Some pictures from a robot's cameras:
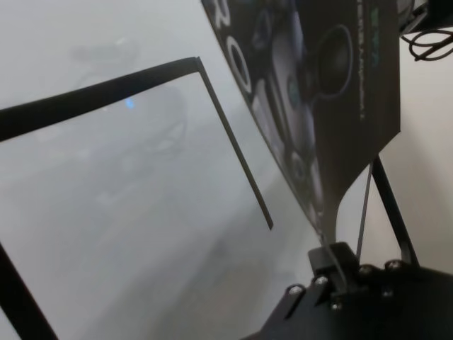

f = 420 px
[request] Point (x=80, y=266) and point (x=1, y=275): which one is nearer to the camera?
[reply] point (x=1, y=275)
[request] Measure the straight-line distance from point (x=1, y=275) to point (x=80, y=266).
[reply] around 0.062 m
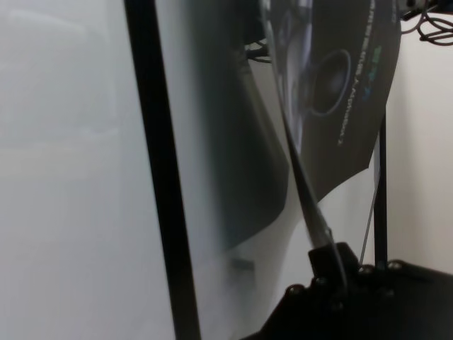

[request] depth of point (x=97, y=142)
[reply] around 0.212 m
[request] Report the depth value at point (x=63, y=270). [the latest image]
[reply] around 0.203 m
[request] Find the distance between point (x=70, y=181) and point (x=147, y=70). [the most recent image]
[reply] around 0.064 m
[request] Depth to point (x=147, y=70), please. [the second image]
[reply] around 0.184 m
